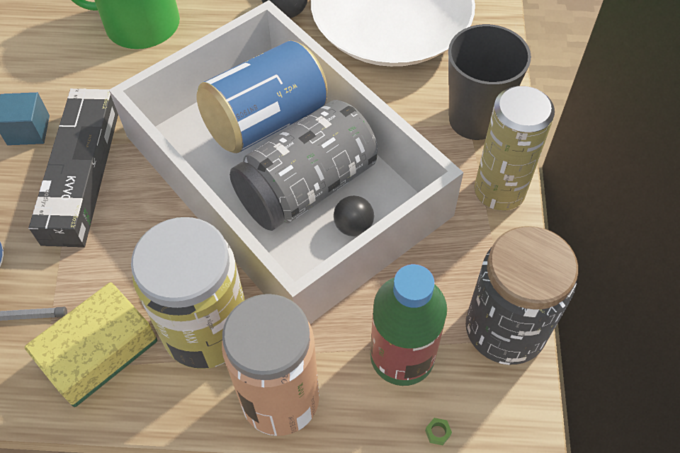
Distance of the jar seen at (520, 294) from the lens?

585 mm from the camera.

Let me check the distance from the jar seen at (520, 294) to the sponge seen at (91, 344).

Close to 364 mm.

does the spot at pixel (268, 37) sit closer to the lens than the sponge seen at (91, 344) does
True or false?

False.

